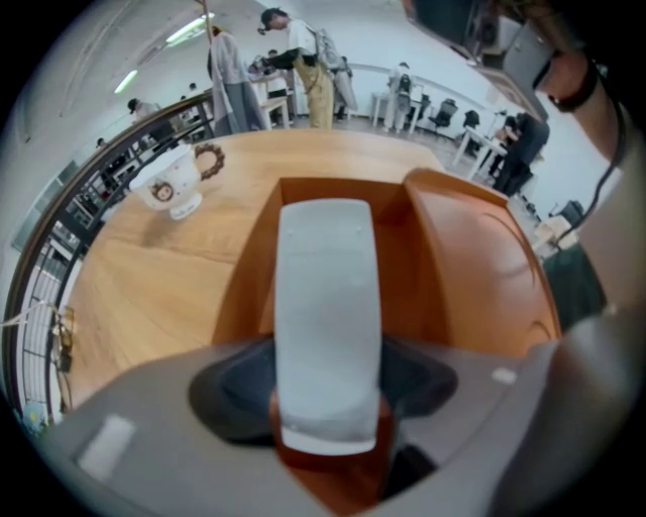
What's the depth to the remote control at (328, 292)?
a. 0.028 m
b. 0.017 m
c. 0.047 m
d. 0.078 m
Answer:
d
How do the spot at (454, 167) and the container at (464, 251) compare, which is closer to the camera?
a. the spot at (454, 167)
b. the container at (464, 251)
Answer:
b
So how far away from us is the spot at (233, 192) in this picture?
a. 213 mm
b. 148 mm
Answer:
a
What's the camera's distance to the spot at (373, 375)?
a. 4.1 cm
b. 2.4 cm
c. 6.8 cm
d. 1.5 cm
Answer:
c
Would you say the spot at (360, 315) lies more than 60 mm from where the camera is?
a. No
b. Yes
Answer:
b
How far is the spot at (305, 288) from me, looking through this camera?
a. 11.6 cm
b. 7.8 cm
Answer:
b
